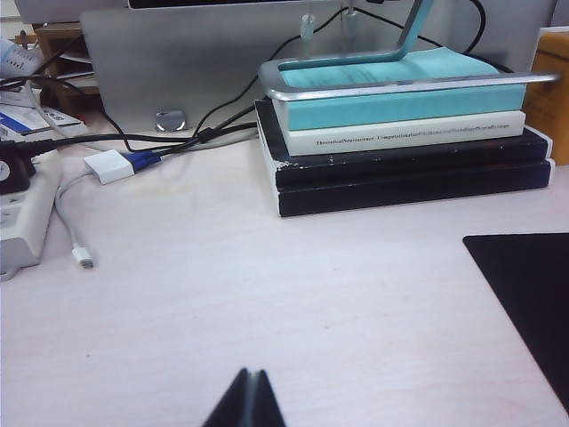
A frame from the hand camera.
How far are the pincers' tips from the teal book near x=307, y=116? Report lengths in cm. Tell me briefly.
roughly 18.0 centimetres
